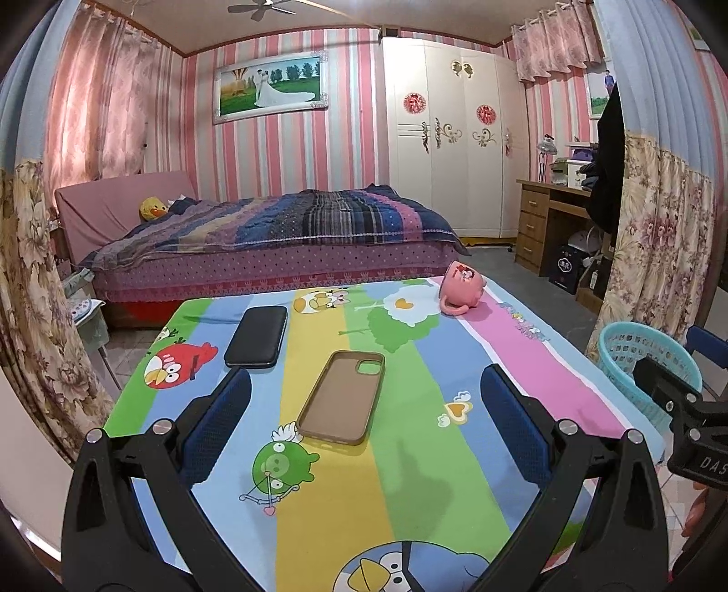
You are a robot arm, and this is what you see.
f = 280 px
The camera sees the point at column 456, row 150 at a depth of 2.349 metres.
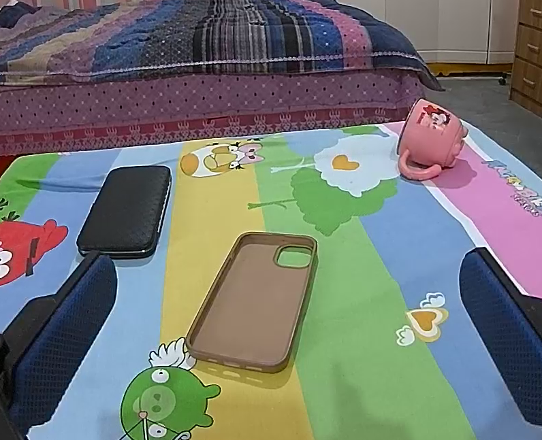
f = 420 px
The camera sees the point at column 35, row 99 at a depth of 1.122 metres.
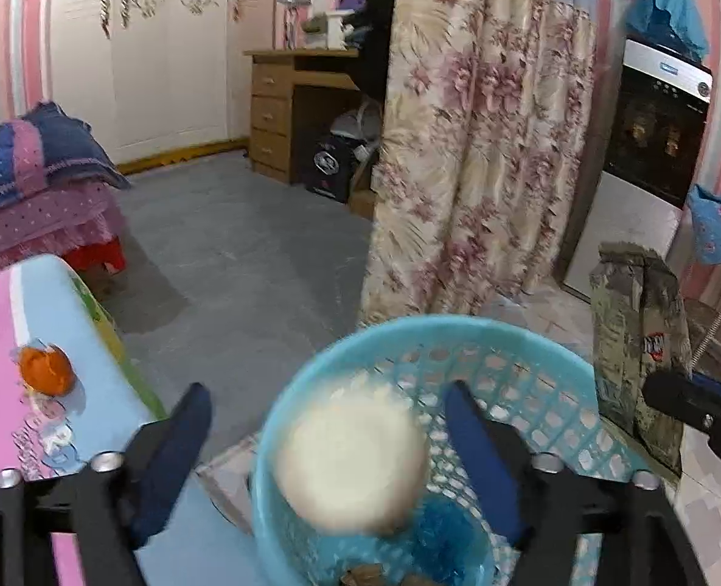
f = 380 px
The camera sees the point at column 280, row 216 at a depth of 1.594 metres.
